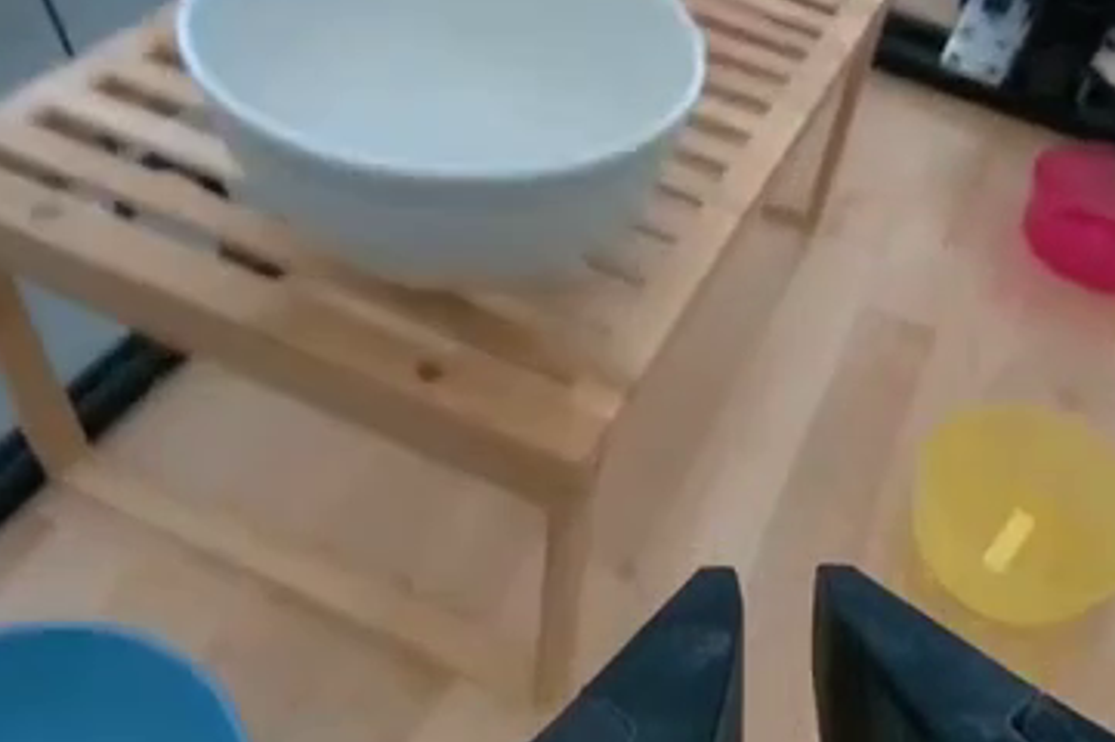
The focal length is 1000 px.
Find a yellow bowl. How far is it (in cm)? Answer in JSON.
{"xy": [1033, 496], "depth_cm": 52.7}
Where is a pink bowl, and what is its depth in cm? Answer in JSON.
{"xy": [1113, 221], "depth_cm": 65.6}
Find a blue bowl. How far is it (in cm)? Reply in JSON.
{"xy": [44, 718], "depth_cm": 34.3}
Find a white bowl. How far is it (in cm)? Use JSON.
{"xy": [449, 60], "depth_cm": 34.9}
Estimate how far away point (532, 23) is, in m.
0.346
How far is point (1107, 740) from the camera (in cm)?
6.8
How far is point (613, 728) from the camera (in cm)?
6.9
